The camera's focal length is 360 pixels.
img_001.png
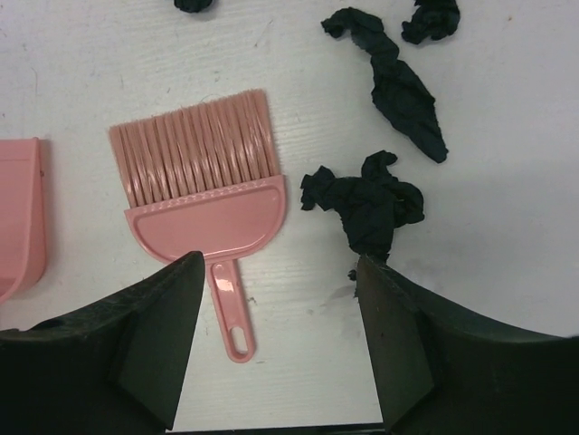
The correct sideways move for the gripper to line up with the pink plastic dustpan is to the left.
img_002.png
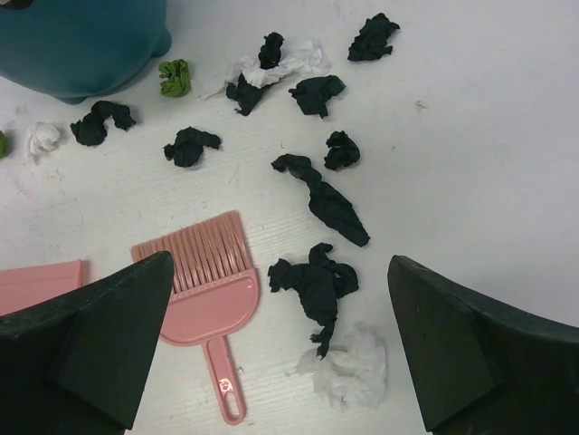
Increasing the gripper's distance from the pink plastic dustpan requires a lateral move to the right.
